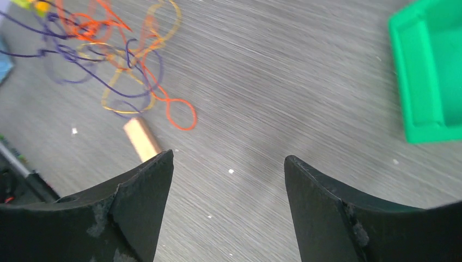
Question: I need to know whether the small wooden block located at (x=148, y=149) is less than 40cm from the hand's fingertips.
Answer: Yes

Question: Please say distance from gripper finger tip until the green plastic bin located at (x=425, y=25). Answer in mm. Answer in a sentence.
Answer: The green plastic bin located at (x=425, y=25) sits 205mm from the gripper's fingertips.

